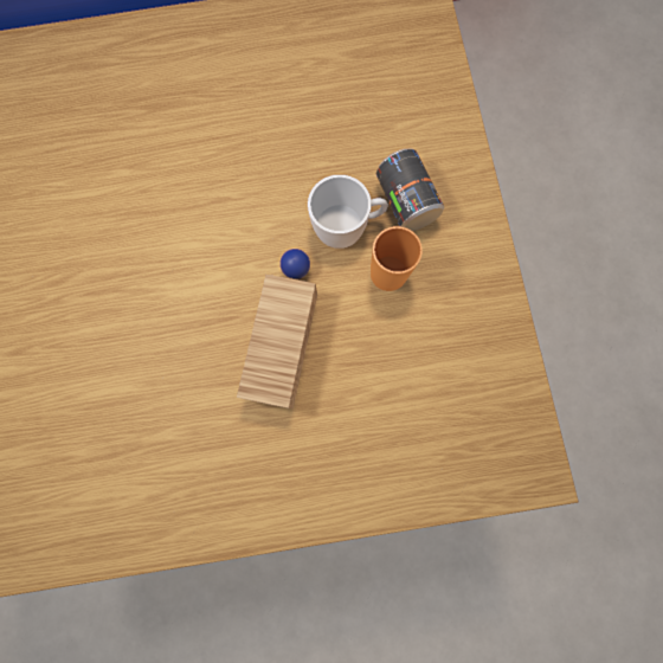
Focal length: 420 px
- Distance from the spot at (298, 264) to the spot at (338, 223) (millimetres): 116
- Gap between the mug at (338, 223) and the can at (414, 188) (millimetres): 9
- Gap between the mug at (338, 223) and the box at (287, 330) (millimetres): 78
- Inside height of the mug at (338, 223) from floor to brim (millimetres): 76
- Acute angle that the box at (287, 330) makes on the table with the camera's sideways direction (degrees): 79
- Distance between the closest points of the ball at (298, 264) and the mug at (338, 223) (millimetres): 34
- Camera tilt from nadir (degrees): 10
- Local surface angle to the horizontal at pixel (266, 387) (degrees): 0
